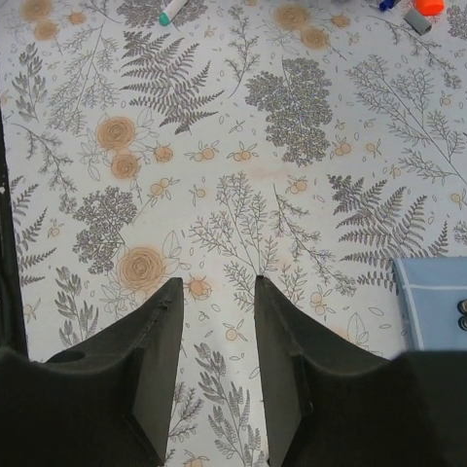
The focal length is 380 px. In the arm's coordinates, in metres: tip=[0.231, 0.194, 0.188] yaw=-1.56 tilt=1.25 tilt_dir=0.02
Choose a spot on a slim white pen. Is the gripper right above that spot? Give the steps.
Slim white pen: at (173, 14)
Going straight down, the gripper lands at: (229, 341)
Gap right in the image ≈ -0.063 m
Gap up in the image ≈ 0.359 m
Image right, in the arm's axes = (cos(yaw), sin(yaw)) = (cos(-1.56), sin(-1.56)) = (0.011, -1.000)
Image up, in the arm's axes = (-sin(yaw), cos(yaw)) = (1.000, 0.011)
Move = gap right × image right + gap up × image up = -0.063 × (0.011, -1.000) + 0.359 × (1.000, 0.011) = (0.358, 0.067) m
New position = tip + move = (0.231, 0.194) + (0.358, 0.067) = (0.589, 0.261) m
Length of the move = √(0.358² + 0.067²) = 0.364 m
Lined up (within 0.02 m)? 0.364 ≥ 0.02, so no
